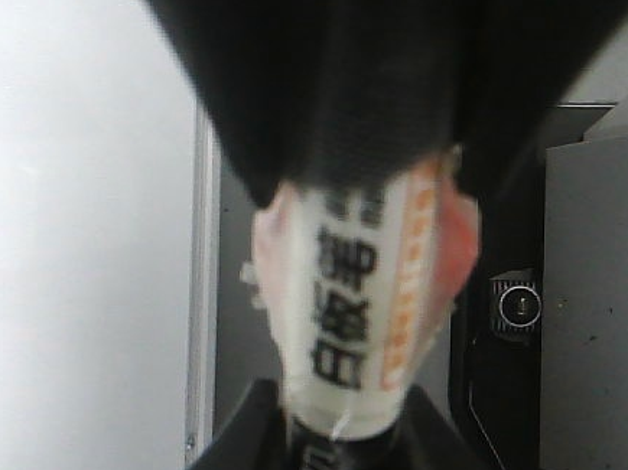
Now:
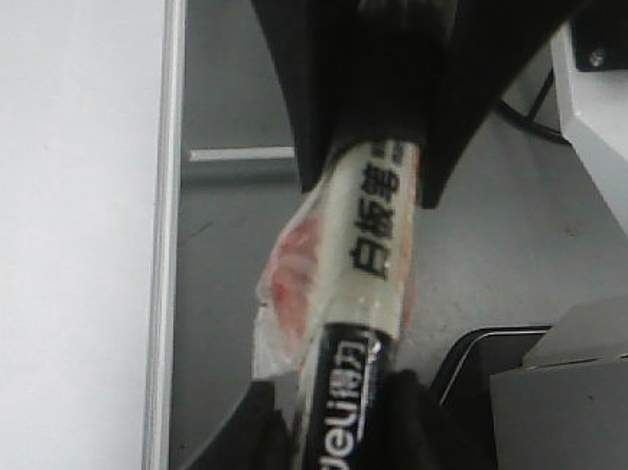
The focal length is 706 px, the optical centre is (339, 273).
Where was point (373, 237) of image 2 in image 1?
moved
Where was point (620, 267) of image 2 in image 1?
out of view
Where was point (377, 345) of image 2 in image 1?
moved
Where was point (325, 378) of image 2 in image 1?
moved
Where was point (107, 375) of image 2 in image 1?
[152, 75]
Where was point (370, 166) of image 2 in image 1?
moved
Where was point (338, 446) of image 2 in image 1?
moved
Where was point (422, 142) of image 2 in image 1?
moved
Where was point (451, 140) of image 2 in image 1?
moved
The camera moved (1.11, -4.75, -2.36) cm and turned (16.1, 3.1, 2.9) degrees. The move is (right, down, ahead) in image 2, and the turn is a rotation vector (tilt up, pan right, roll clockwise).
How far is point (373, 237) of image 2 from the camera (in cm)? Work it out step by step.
In image 1: it moved, so can't triangulate
Estimated depth ≈ 12.7 cm
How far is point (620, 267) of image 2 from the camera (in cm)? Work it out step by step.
In image 1: out of view, so can't triangulate
Estimated depth ≈ 114.1 cm
